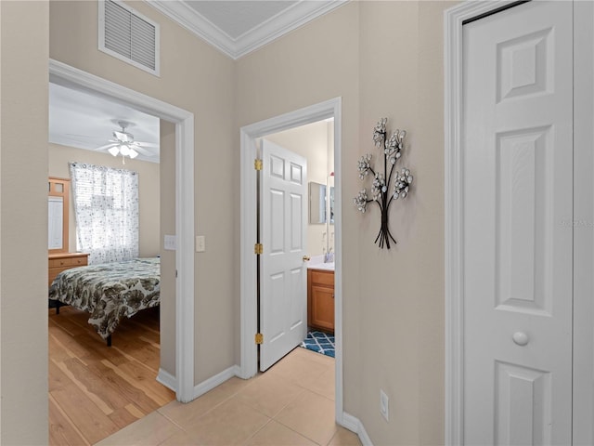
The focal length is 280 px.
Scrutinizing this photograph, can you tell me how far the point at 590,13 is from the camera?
3.01ft

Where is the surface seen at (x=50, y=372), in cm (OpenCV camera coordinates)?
(-212, 128, 240)

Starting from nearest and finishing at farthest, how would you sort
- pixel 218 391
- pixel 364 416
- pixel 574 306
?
pixel 574 306 < pixel 364 416 < pixel 218 391

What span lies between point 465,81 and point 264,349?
2.33 m

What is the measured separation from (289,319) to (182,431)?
127cm

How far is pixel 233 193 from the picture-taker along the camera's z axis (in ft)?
7.75

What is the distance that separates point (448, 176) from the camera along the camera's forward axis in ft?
3.65

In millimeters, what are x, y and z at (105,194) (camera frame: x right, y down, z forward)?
(-3520, -520, 5121)

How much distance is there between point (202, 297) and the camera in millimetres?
2123

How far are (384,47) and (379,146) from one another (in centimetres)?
49

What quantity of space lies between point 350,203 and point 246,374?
1660 mm

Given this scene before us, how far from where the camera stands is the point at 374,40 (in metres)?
1.52

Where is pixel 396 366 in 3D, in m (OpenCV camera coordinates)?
(0.47, 0.68, 1.32)

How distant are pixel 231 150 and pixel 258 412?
6.45 ft

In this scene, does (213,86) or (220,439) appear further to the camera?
(213,86)

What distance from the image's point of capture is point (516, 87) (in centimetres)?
101

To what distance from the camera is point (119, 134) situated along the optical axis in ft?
12.6

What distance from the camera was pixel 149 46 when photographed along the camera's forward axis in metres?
1.80

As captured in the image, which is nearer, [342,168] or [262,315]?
[342,168]

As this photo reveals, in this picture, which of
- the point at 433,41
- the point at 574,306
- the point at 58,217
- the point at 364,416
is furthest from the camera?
the point at 58,217

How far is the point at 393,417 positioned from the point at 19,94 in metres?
1.94

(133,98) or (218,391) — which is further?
(218,391)

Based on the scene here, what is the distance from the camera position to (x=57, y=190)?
461cm
